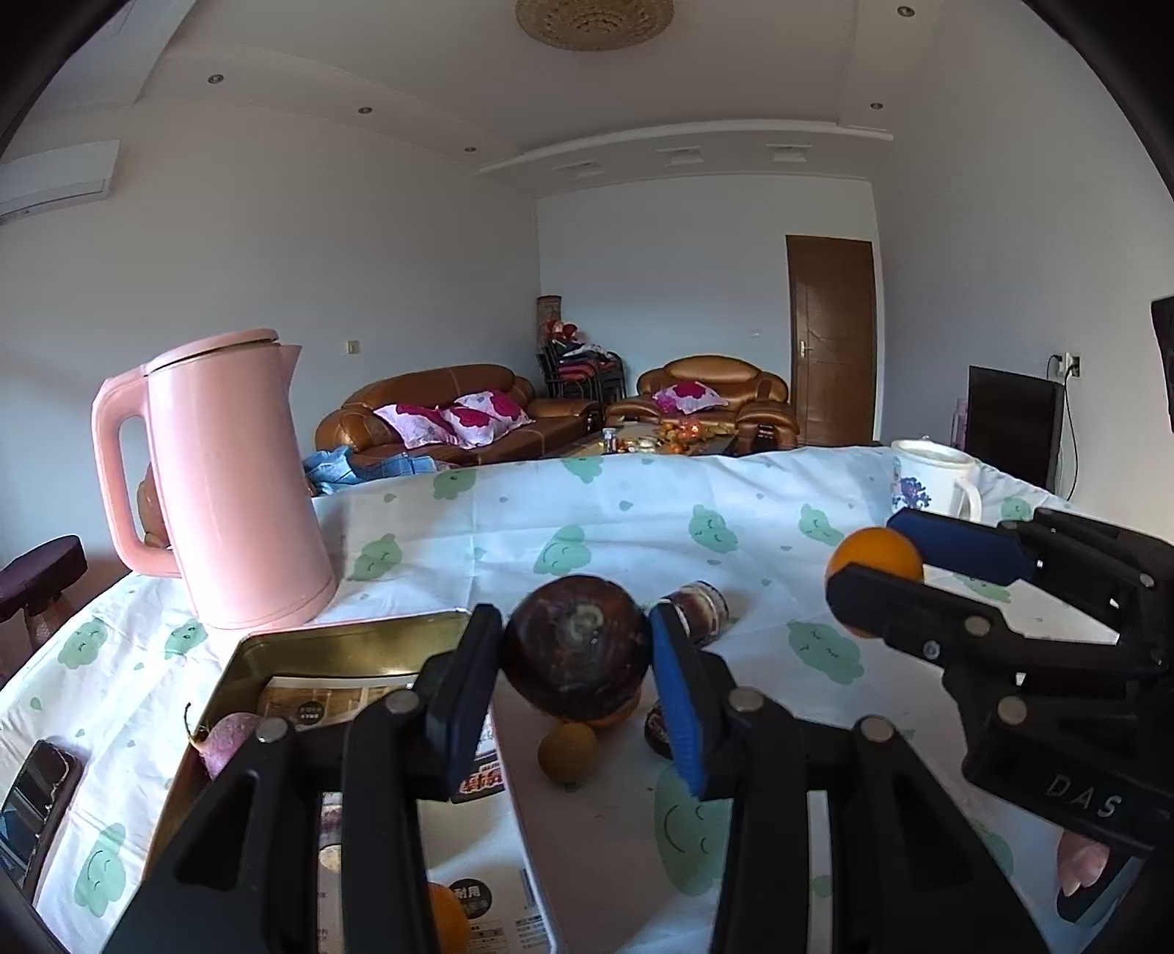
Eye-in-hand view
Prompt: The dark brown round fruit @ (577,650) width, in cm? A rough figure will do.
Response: 4 centimeters

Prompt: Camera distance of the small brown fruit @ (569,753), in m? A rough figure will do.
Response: 0.17 meters

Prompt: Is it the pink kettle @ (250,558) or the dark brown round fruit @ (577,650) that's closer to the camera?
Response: the dark brown round fruit

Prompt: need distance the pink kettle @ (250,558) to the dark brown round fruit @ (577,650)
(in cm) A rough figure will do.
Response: 29 centimeters

